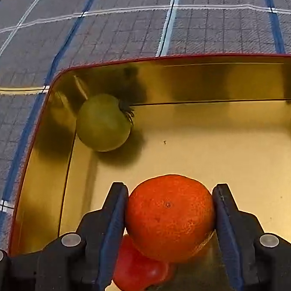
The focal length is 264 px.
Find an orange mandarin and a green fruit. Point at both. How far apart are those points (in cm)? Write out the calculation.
Orange mandarin: pixel (169, 217), depth ≈ 9.4 cm
Green fruit: pixel (103, 123), depth ≈ 15.5 cm
Offset in the image plane ≈ 5.3 cm
Depth offset = 15.5 − 9.4 = 6.1 cm
Total distance = √(offset in the image plane² + depth offset²) = √(5.3² + 6.1²) = 8.1 cm
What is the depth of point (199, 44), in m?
0.223
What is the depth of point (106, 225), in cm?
8.0
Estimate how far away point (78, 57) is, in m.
0.236
